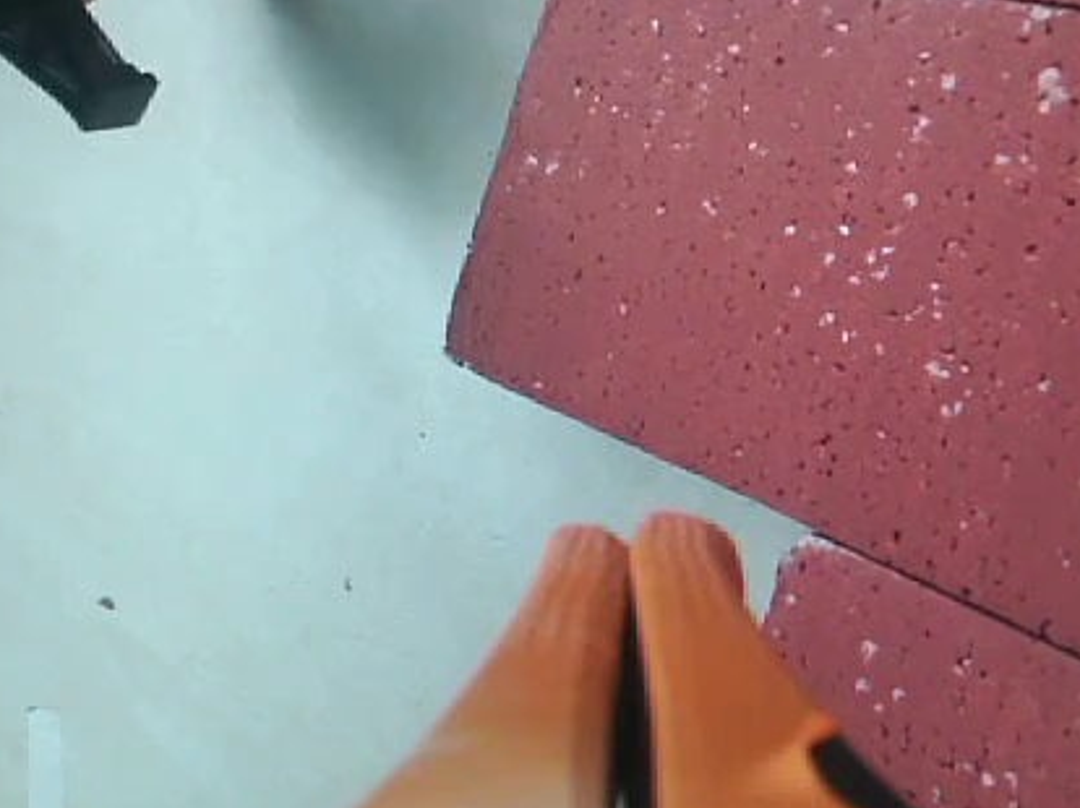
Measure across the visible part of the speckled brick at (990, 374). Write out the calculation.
True size ≈ 11.6 cm
Endpoints: (952, 591), (1056, 14)
Size in the image = √((1056 − 952)² + (591 − 14)²) = 586 px
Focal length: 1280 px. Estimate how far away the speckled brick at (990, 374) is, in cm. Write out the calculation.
Distance = focal length × true size / size in the image = 1280 × 11.6 / 586 = 25.3 cm
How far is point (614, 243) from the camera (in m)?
0.311
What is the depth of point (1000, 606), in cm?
24.6
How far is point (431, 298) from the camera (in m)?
0.411
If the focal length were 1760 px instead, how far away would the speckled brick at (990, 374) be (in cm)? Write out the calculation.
Distance = focal length × true size / size in the image = 1760 × 11.6 / 586 = 34.8 cm
